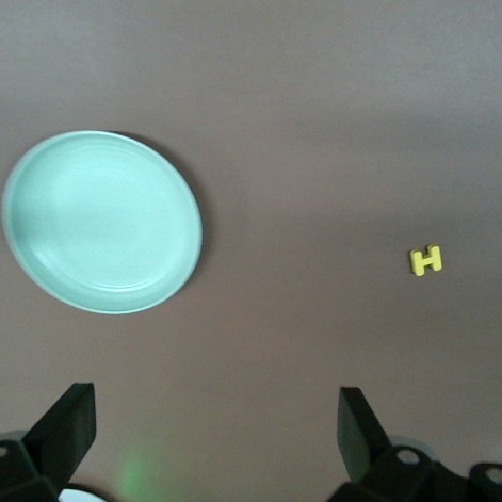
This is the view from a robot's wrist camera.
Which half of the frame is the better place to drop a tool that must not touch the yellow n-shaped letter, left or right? Left
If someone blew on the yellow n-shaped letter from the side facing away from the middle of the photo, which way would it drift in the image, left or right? Left
